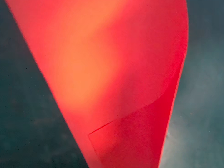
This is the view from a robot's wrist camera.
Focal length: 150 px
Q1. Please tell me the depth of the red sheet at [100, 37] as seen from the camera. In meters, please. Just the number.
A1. 0.099

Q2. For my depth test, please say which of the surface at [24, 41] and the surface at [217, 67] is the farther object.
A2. surface at [217, 67]

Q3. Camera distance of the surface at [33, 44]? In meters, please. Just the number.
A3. 0.094

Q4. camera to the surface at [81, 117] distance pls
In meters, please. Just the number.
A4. 0.099

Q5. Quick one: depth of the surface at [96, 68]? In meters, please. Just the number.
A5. 0.099

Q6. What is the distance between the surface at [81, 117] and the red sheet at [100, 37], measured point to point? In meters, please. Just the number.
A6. 0.047

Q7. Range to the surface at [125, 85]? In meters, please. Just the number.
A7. 0.104

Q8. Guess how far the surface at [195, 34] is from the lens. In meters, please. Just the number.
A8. 0.120

